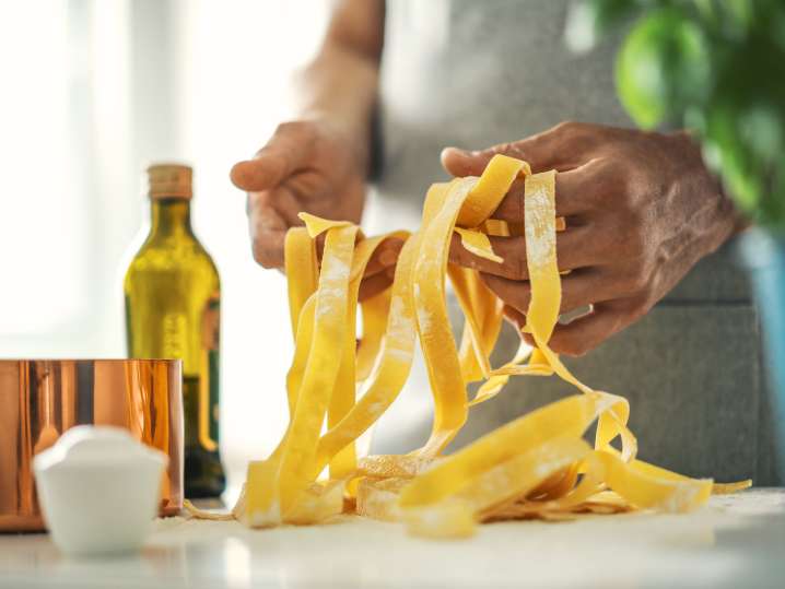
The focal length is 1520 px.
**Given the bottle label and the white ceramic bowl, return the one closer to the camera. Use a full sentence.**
Looking at the bottle label and the white ceramic bowl, the camera sits closer to the white ceramic bowl.

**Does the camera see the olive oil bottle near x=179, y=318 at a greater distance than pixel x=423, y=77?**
Nope.

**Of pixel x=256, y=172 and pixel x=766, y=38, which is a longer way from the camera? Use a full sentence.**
Of pixel x=256, y=172 and pixel x=766, y=38, the camera is farther from pixel x=256, y=172.

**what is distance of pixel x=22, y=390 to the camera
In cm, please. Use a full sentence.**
From the viewpoint of this photo, pixel x=22, y=390 is 90.7 centimeters away.

